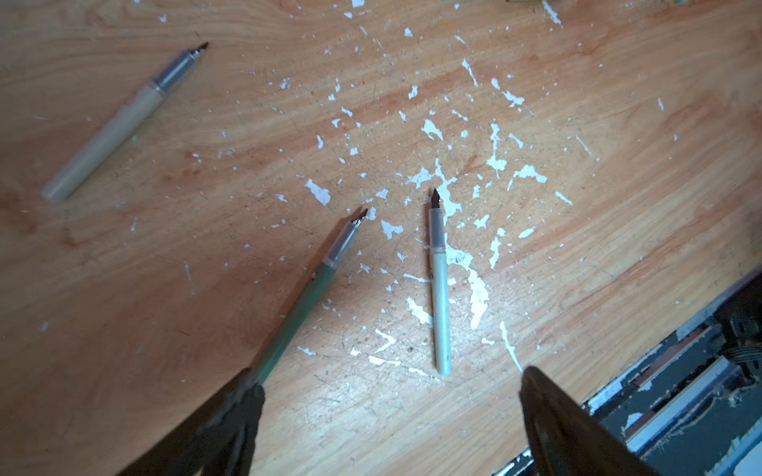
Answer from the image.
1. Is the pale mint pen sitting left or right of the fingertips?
Right
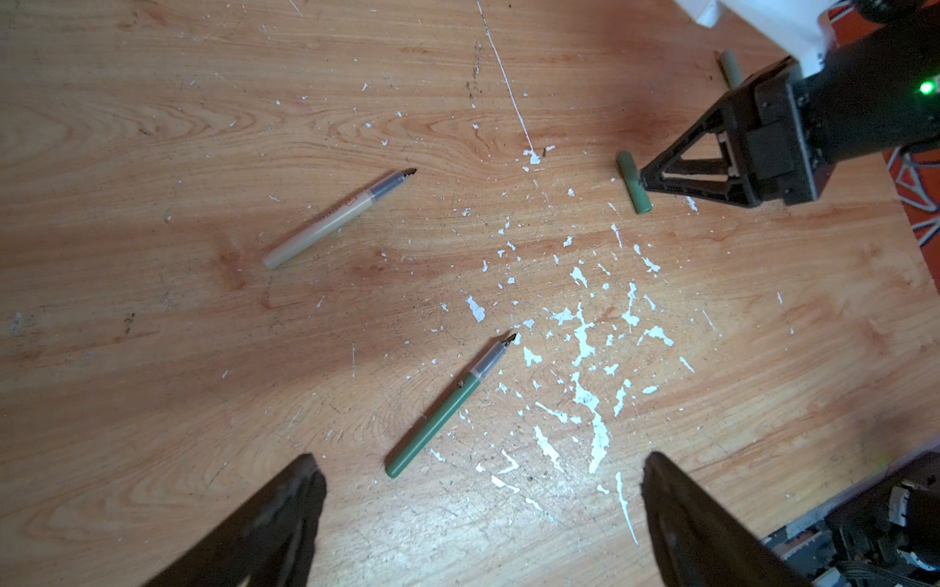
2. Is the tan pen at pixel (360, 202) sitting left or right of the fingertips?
Left
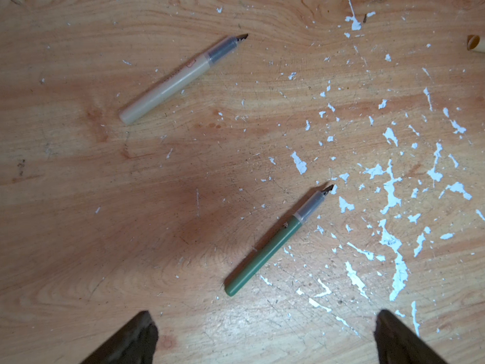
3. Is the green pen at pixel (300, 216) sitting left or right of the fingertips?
Right
